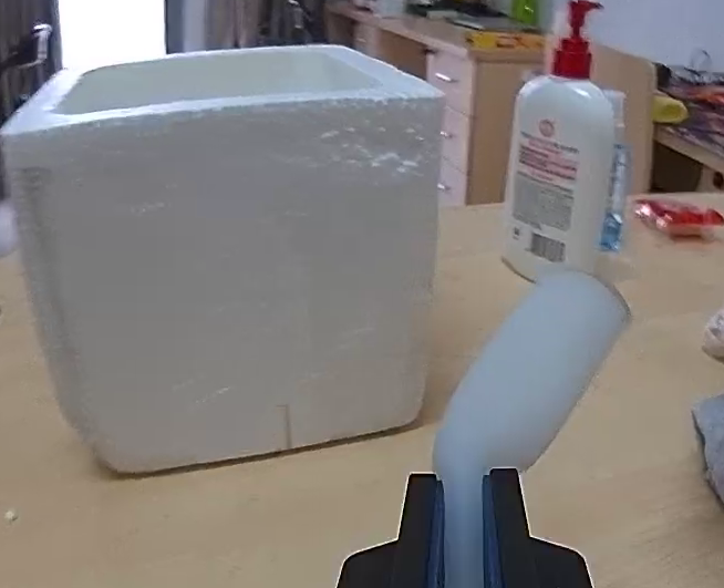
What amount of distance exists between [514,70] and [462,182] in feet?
1.130

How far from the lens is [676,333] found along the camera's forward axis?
0.413 m

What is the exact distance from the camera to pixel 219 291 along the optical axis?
0.881ft

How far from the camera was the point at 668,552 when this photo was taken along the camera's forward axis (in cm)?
25.3

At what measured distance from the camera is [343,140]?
255 millimetres

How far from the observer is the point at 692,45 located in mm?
1596

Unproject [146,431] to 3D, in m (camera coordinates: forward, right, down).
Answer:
(0.288, -0.096, 0.059)

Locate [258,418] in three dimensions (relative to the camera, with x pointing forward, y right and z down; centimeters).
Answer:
(30.2, -4.7, 5.5)

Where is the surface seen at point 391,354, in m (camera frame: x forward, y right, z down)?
(0.307, 0.013, 0.027)

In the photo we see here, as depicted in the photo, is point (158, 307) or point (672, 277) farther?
point (672, 277)

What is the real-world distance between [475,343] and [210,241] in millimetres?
200

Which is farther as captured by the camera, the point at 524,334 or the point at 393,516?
the point at 393,516

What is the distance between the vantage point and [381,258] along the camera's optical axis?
283 mm

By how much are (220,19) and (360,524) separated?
3.525 meters

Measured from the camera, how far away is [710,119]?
3.455ft

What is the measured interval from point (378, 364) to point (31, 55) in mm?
2651

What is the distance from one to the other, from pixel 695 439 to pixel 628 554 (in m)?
0.096

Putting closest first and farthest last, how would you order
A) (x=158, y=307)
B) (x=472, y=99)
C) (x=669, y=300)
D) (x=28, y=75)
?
(x=158, y=307) → (x=669, y=300) → (x=472, y=99) → (x=28, y=75)

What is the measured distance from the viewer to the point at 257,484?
0.299 meters

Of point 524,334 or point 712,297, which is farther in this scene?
point 712,297

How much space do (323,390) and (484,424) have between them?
187mm

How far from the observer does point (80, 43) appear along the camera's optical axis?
132.28 inches

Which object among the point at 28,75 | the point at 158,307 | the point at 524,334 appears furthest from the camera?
the point at 28,75
